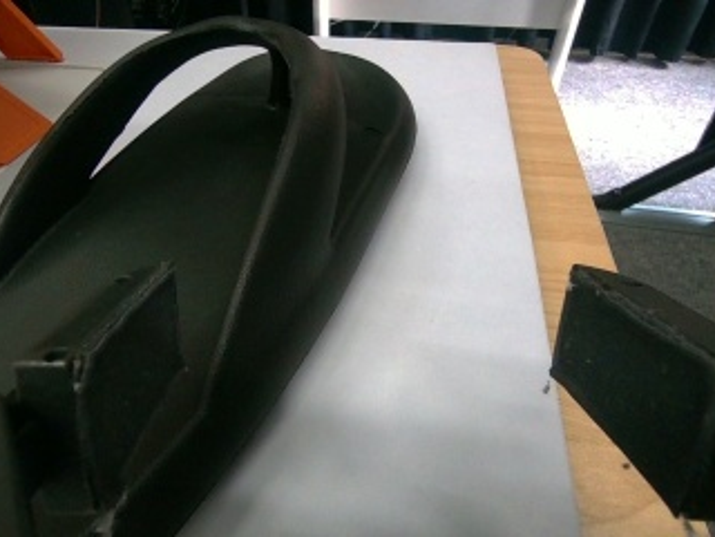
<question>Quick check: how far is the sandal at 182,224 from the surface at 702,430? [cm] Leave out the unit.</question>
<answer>14.8</answer>
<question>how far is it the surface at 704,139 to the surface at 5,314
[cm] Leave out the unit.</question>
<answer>137.3</answer>
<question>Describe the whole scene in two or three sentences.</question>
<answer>A dark flip-flop rests on a pale surface covering most of a table, with the tabletop's edge showing on the right. Two dark gripper fingers reach in from the lower left and right, and there are orange pieces at the upper left. Dark drapes and a grey floor can be seen in the background.</answer>
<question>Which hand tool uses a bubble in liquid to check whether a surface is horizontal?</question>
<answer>A spirit level</answer>
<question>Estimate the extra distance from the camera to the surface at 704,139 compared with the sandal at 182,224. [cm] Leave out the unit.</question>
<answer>98.1</answer>
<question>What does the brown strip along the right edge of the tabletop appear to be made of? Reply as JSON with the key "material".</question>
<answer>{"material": "wood or wood-look laminate"}</answer>
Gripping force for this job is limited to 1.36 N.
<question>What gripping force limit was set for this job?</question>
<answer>1.36 N</answer>
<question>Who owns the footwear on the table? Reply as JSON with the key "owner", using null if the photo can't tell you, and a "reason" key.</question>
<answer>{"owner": null, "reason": "The photo does not show who owns it."}</answer>
